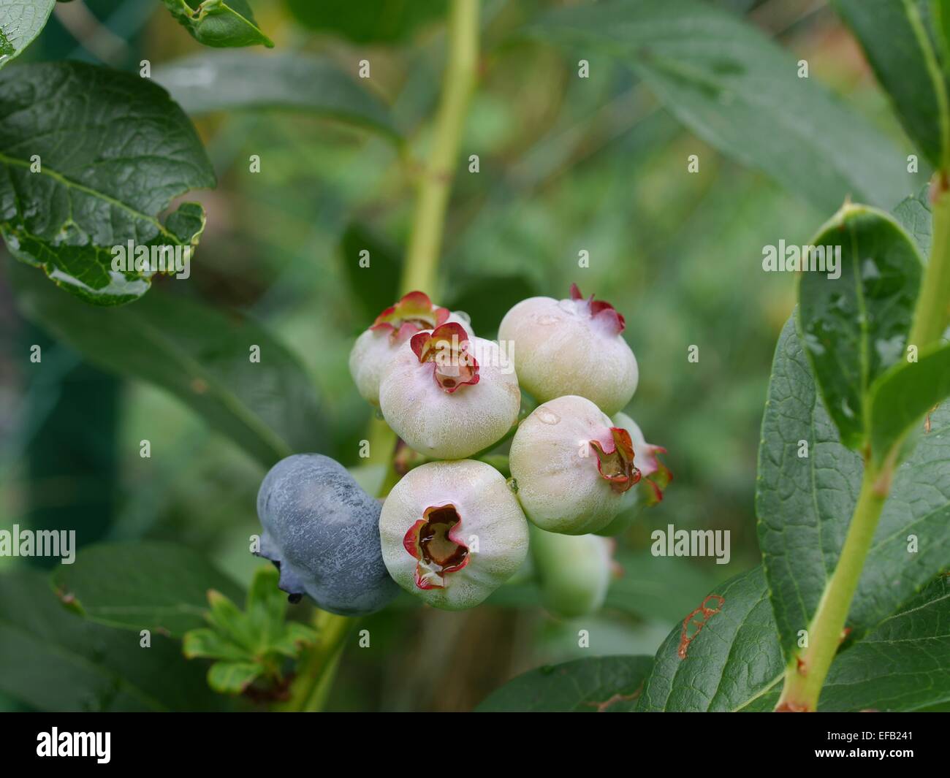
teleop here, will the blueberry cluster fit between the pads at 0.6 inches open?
no

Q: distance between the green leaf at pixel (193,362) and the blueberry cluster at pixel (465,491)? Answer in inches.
3.1 inches

